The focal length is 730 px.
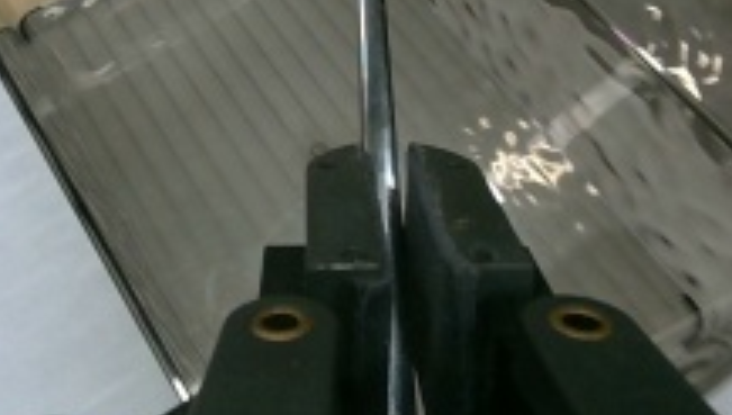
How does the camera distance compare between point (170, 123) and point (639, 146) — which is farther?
point (170, 123)

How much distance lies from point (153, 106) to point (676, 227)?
0.193 metres

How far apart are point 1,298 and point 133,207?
56 millimetres

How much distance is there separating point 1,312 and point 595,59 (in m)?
0.218

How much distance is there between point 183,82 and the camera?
0.287 m

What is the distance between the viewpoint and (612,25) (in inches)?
8.29

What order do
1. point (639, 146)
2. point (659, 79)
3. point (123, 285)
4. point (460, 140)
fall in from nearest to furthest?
point (123, 285)
point (659, 79)
point (639, 146)
point (460, 140)

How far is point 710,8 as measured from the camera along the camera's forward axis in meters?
0.237

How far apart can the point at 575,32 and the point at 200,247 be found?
14.6 centimetres

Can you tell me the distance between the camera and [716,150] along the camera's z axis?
20.0cm

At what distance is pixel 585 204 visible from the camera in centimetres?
26.7

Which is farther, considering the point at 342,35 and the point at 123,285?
the point at 342,35

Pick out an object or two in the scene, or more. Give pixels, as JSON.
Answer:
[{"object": "rod", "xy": [372, 38]}]

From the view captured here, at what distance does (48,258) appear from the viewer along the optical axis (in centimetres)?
26.3

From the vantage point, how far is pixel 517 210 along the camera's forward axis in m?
0.266

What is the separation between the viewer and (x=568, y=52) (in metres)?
0.233

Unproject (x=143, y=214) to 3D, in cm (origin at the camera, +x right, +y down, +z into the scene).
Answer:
(-8.3, 0.2, 26.8)

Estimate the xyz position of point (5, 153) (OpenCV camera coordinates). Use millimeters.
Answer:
(-142, -21, 278)
